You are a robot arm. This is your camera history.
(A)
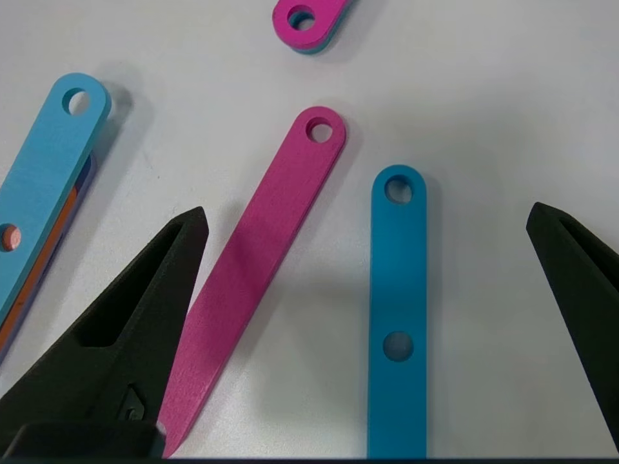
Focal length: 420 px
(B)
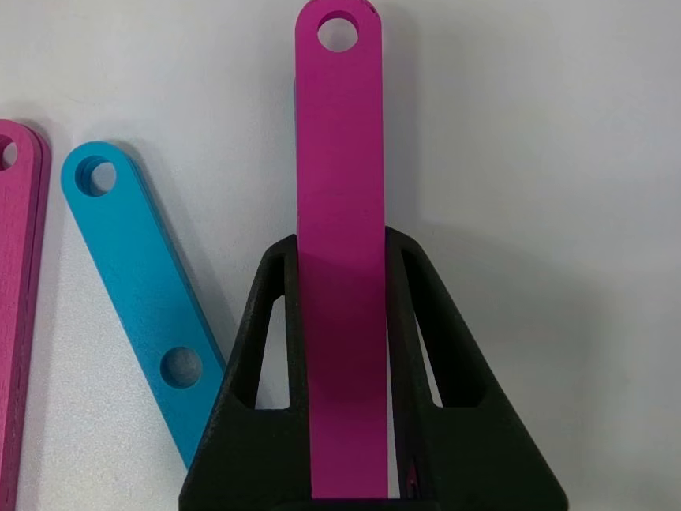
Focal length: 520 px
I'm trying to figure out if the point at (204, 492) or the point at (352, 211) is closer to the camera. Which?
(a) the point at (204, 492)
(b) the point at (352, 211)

a

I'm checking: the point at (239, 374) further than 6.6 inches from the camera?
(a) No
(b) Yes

a

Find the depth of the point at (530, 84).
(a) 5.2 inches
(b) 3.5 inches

a

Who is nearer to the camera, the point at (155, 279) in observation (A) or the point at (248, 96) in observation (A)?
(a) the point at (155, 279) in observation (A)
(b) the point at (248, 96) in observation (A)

a

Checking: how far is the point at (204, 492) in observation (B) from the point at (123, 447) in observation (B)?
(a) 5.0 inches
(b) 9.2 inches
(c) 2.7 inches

c

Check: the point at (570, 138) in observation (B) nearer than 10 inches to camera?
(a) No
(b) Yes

b

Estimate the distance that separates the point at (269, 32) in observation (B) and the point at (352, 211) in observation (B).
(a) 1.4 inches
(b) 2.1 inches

b

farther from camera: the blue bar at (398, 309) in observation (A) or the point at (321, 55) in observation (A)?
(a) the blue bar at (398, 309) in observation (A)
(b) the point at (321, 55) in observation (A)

b

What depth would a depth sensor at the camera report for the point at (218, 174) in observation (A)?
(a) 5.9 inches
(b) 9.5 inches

a

